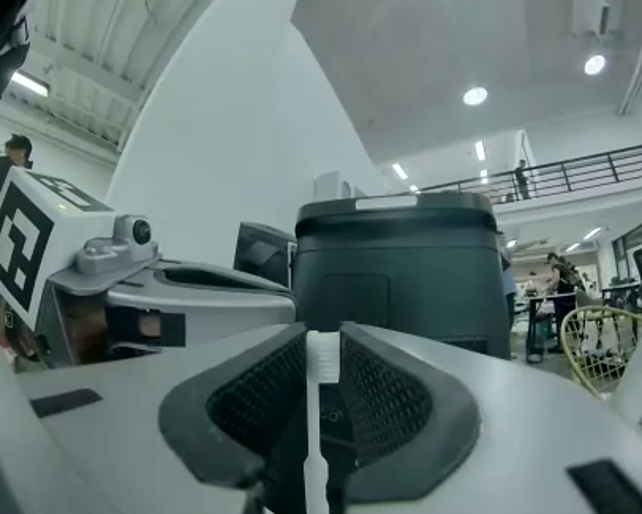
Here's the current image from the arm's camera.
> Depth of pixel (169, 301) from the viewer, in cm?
10.9 centimeters.
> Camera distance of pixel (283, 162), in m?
1.853 meters.
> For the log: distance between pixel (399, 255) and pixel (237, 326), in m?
0.436 meters.
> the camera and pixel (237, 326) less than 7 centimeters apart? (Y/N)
N.
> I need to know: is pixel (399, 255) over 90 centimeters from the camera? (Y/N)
N.
